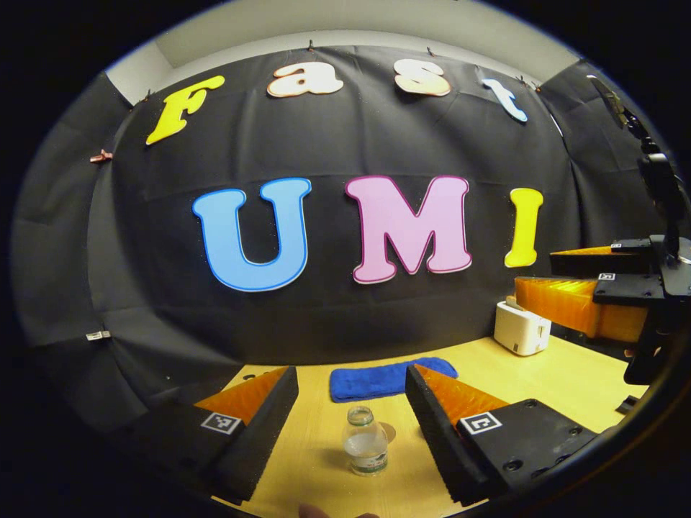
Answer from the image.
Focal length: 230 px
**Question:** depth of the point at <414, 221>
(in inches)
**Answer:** 24.2 inches.

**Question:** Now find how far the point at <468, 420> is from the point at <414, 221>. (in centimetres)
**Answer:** 60.0 centimetres.

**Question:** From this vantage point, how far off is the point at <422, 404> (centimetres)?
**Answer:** 9.8 centimetres.

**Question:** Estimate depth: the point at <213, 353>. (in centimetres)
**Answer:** 63.8 centimetres.

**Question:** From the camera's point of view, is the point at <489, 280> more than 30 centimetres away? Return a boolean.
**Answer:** True

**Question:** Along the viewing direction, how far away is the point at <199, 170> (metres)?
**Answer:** 0.541 metres.

